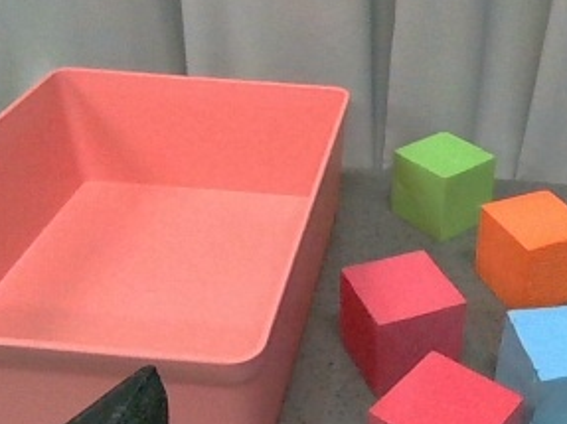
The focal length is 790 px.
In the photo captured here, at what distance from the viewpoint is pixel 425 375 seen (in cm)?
41.5

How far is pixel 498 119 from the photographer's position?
0.717 meters

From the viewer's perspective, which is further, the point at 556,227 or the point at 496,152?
the point at 496,152

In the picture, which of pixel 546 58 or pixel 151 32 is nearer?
pixel 546 58

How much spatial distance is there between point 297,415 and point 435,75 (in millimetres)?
342

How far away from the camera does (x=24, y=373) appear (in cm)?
40.1

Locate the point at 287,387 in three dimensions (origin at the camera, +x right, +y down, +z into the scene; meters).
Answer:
(0.003, 0.111, 0.498)

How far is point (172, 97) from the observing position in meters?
0.681

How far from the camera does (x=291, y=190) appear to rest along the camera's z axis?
69.9 centimetres

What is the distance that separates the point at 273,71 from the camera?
73.0cm

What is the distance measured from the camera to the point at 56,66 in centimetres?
76.7

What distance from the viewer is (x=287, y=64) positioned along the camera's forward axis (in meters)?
0.722

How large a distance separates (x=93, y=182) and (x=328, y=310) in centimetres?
27.5

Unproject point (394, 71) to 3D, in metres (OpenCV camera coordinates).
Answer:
(0.097, -0.122, 0.689)

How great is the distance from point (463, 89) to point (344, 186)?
0.448 ft

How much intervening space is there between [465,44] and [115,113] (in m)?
0.301

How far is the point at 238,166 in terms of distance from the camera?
0.699 m

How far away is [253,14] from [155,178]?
0.167 metres

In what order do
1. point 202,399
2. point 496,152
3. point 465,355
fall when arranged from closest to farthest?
point 202,399 < point 465,355 < point 496,152

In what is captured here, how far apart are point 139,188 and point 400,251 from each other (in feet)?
0.790

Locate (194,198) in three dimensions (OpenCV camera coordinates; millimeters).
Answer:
(-74, -11, 702)

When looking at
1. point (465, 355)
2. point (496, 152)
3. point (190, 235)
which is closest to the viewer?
point (465, 355)

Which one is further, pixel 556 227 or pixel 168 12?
pixel 168 12
